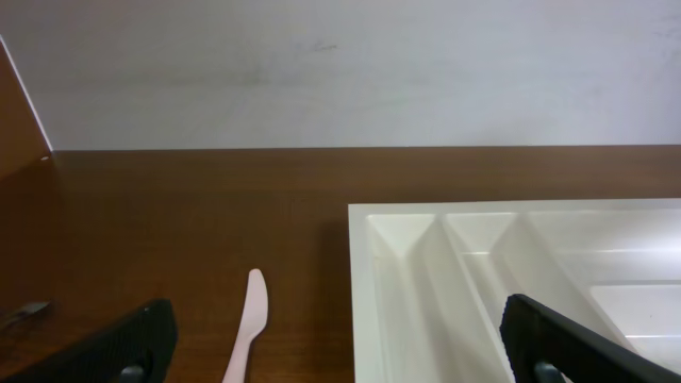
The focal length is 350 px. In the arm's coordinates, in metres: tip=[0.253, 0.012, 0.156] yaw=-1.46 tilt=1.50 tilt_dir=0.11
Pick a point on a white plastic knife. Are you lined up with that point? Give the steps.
White plastic knife: at (247, 335)
Where the gripper would land if it went straight down: below the picture
Error right in the picture ≈ -0.077 m
Error up in the picture ≈ 0.119 m
Picture right, in the arm's axes = (cos(yaw), sin(yaw)) = (cos(-1.46), sin(-1.46)) = (0.111, -0.994)
Picture up, in the arm's axes = (-sin(yaw), cos(yaw)) = (0.994, 0.111)
Move = error right * picture right + error up * picture up = -0.077 * (0.111, -0.994) + 0.119 * (0.994, 0.111) = (0.110, 0.090) m
Target = tip + move = (0.253, 0.012) + (0.110, 0.090) = (0.363, 0.102) m
Length of the move = sqrt(0.110^2 + 0.090^2) = 0.142 m
Lined up (within 0.02 m)? 0.142 >= 0.02, so no
